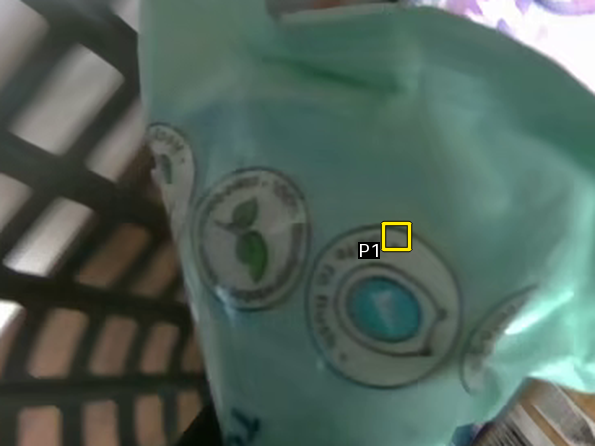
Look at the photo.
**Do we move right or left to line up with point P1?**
right

